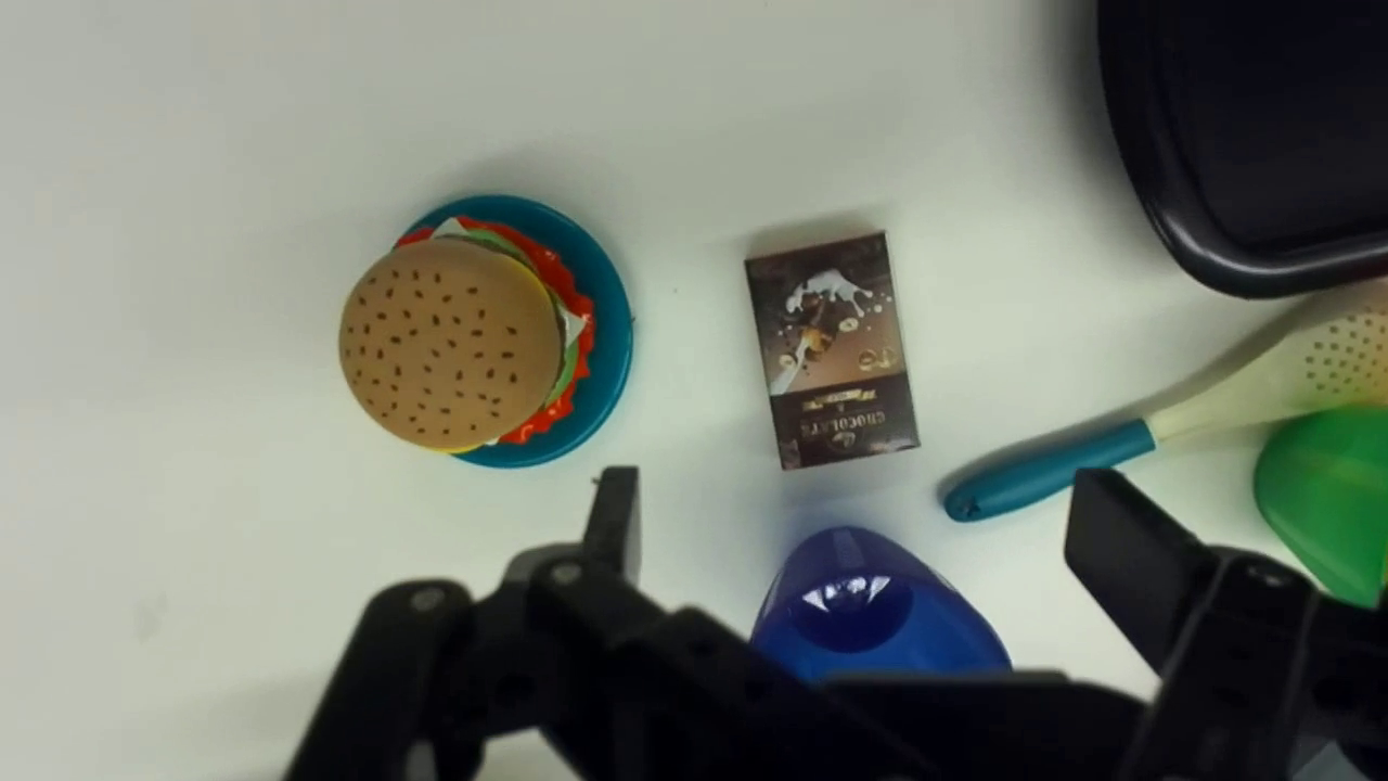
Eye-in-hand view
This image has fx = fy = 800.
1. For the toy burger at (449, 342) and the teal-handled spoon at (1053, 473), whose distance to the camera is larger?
The teal-handled spoon, it's more distant.
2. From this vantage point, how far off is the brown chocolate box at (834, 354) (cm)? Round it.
The depth is 27 centimeters.
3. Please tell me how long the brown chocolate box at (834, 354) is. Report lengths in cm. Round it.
Around 7 centimeters, longest side.
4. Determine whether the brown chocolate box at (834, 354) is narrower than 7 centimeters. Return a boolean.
true
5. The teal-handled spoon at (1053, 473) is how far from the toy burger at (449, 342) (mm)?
It's about 206 millimeters.
